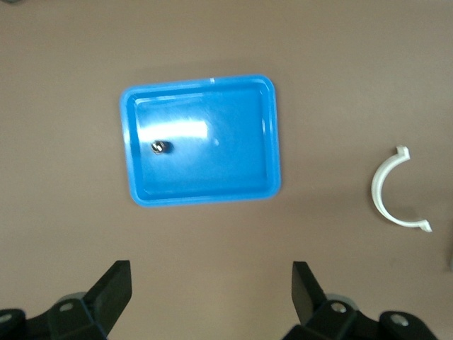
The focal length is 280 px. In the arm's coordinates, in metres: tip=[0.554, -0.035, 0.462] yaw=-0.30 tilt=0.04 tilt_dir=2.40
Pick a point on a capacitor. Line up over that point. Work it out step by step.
Capacitor: at (161, 147)
Spot straight below the gripper: (231, 185)
Gap right in the picture ≈ -0.144 m
Gap up in the picture ≈ 0.087 m
Picture right, in the arm's axes = (cos(yaw), sin(yaw)) = (cos(-0.30), sin(-0.30)) = (0.955, -0.296)
Picture up, in the arm's axes = (-sin(yaw), cos(yaw)) = (0.296, 0.955)
Move = gap right × picture right + gap up × picture up = -0.144 × (0.955, -0.296) + 0.087 × (0.296, 0.955) = (-0.112, 0.126) m
Target = tip + move = (0.554, -0.035) + (-0.112, 0.126) = (0.442, 0.091) m
Length of the move = √((-0.112)² + 0.126²) = 0.169 m
Already lined up (within 0.02 m)? 0.169 ≥ 0.02, so no
